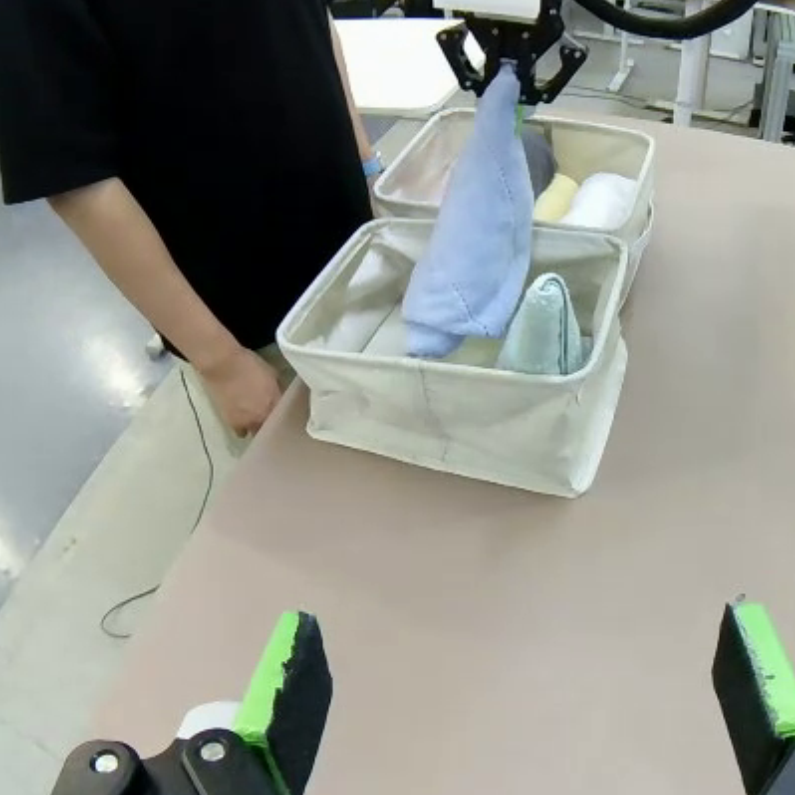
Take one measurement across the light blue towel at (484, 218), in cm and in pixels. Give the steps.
Real size ≈ 7.8 cm
Edges: (442, 202), (528, 235)
Size in the image = √((528 - 442)² + (235 - 202)²) = 92 px
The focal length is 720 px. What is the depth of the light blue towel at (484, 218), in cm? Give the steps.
Distance from the camera = focal length × real size / size in the image = 720 × 7.8 / 92 = 61.0 cm
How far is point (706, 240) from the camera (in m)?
0.89
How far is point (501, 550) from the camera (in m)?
0.60
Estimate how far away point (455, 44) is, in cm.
55.5
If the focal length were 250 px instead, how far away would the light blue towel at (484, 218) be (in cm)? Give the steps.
Distance from the camera = focal length × real size / size in the image = 250 × 7.8 / 92 = 21.2 cm
